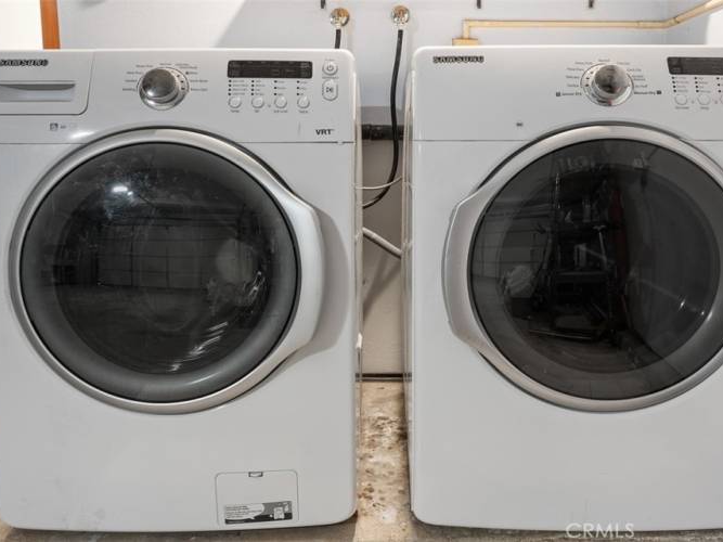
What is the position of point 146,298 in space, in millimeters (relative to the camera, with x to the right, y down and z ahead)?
(-368, 47, 925)

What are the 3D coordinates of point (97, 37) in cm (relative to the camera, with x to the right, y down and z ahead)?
(-81, -72, 166)

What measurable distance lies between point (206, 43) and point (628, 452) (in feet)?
5.13

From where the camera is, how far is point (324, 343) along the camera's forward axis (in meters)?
0.92

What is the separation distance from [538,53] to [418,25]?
805 mm

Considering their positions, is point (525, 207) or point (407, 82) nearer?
point (525, 207)

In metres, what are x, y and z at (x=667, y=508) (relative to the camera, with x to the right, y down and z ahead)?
(0.54, 0.42, 0.92)

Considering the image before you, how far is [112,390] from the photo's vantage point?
927mm

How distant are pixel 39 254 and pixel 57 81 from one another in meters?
0.29

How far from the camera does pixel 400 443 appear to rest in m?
1.29

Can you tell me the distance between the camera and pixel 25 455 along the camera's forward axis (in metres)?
0.96

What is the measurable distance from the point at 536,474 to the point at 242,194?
703 mm

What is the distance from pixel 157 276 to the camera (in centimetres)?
92

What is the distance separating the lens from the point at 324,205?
0.90 meters

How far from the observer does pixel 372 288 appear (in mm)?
1672

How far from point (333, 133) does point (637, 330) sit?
0.62m

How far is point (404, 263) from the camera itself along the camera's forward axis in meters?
1.36

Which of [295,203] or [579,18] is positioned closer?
[295,203]

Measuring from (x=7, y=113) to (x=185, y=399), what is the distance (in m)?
0.57

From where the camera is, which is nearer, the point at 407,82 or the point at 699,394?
the point at 699,394

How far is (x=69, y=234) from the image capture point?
0.91 metres
